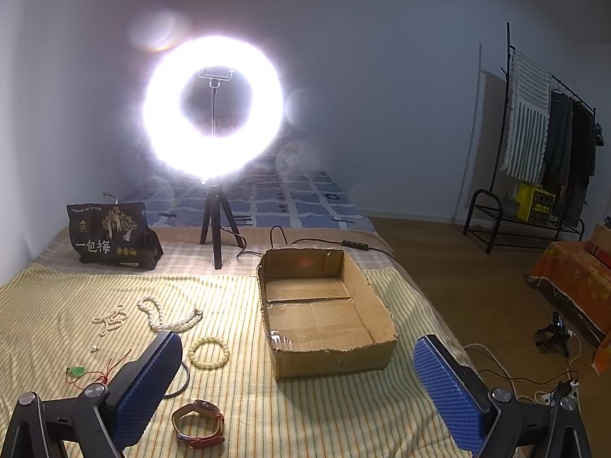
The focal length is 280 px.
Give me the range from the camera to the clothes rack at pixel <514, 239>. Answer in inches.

72.7 inches, roughly.

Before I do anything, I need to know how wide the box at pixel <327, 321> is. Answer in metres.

Approximately 0.189 metres.

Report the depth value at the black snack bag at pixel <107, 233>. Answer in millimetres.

Its depth is about 521 millimetres.

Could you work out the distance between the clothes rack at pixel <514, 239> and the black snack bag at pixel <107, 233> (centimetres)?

approx 263.7 centimetres

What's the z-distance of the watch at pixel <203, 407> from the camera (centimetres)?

It's 27.2 centimetres away.

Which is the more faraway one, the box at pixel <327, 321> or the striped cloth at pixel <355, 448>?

the box

